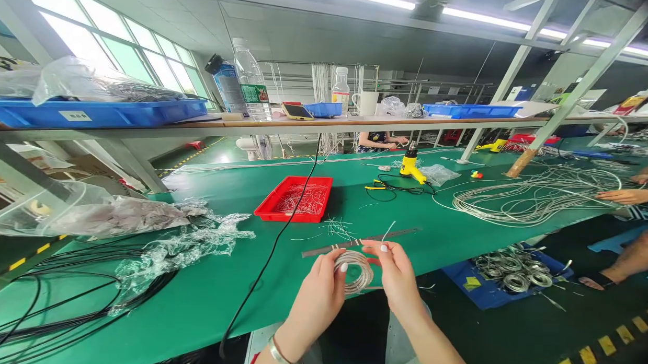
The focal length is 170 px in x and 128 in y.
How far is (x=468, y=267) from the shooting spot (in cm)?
91.0

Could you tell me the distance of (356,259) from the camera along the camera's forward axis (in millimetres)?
269

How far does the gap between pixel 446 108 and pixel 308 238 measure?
2.924ft

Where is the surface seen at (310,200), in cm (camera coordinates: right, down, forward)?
(-6.1, 11.2, 78.5)

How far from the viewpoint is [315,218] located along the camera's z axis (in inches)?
25.71

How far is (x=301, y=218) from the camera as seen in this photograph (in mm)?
643

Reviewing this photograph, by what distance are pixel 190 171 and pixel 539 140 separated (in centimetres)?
205.1

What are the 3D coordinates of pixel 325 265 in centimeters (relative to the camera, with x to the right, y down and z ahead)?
(0.3, 16.6, 25.6)

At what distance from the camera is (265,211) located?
2.261 ft

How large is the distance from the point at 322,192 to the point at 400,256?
24.01 inches

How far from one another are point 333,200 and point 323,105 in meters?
0.51

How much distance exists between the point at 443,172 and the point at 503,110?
493 mm

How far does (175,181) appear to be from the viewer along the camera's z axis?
1043 millimetres

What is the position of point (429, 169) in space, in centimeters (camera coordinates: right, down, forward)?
(71.0, -11.6, 105.7)

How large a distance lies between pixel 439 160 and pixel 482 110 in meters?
0.71

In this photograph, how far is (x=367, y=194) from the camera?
2.676 ft

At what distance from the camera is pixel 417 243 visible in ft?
1.69

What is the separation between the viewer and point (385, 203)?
0.73m
